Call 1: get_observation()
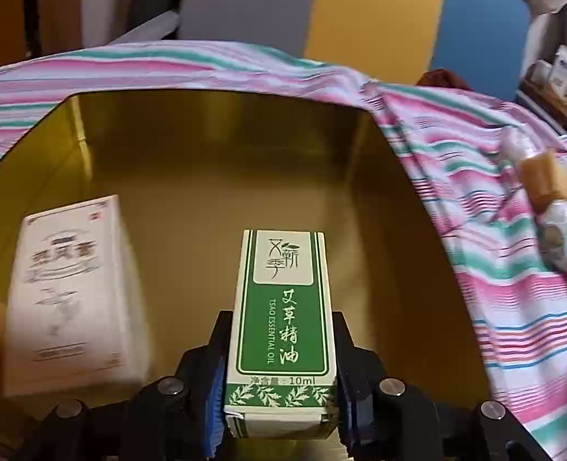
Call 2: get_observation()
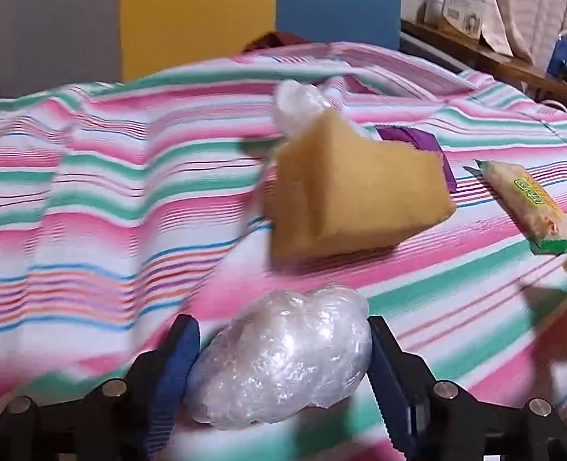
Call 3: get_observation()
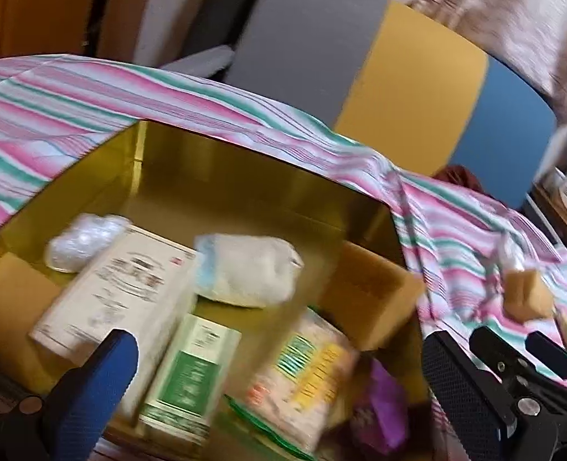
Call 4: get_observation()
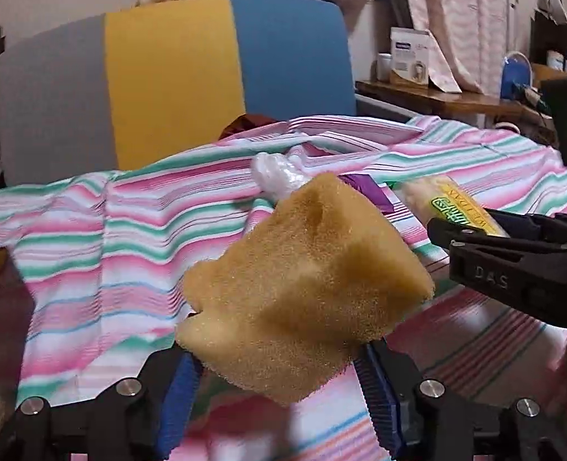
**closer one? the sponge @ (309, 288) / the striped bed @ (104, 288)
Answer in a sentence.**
For the sponge @ (309, 288) versus the striped bed @ (104, 288), closer to the camera is the sponge.

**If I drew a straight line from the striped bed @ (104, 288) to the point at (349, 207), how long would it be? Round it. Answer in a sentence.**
A string stretched from the striped bed @ (104, 288) to the point at (349, 207) would measure 21 cm.

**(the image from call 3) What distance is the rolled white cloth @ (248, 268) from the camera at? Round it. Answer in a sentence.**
The estimated depth of the rolled white cloth @ (248, 268) from the camera is 22 cm.

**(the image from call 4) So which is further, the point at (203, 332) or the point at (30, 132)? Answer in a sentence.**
Ranking the point at (203, 332) and the point at (30, 132) by depth, the farther comes out as the point at (30, 132).

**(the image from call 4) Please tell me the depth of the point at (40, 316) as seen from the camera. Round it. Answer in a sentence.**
The distance between the lens and the point at (40, 316) is 20 cm.

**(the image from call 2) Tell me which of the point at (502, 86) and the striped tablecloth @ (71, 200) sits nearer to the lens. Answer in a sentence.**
The nearer to the camera, of the point at (502, 86) and the striped tablecloth @ (71, 200), is the striped tablecloth @ (71, 200).

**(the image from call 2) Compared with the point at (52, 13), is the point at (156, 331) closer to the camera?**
yes

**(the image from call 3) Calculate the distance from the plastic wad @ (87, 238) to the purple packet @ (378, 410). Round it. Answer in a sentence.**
Taking depth into account, the plastic wad @ (87, 238) and the purple packet @ (378, 410) are 20 cm apart.

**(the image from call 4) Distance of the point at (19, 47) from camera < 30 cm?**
no

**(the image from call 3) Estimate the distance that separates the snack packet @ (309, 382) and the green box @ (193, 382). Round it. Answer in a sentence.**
In the real scene, the snack packet @ (309, 382) and the green box @ (193, 382) are separated by 7 cm, point to point.

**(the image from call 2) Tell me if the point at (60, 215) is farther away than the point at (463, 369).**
yes

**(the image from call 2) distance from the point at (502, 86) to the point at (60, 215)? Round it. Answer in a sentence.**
A straight line from the point at (502, 86) to the point at (60, 215) would be 78 cm long.

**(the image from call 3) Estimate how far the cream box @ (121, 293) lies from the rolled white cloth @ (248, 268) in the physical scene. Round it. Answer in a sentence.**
The distance separating the rolled white cloth @ (248, 268) and the cream box @ (121, 293) is roughly 9 cm.

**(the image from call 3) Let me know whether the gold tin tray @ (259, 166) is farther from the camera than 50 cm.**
no

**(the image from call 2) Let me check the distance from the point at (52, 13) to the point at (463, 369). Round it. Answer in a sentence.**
From the point at (52, 13) to the point at (463, 369) it is 97 cm.

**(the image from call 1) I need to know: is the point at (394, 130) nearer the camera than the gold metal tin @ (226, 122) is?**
no

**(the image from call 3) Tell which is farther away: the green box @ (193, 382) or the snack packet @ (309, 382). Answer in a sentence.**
Depth comparison of the green box @ (193, 382) and the snack packet @ (309, 382): the farther is the snack packet.

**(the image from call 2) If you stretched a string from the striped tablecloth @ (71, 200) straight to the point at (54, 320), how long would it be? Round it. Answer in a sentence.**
Between the striped tablecloth @ (71, 200) and the point at (54, 320), the distance is 8 cm.

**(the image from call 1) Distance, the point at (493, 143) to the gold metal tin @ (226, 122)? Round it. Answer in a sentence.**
Going straight from the point at (493, 143) to the gold metal tin @ (226, 122) covers 39 cm.

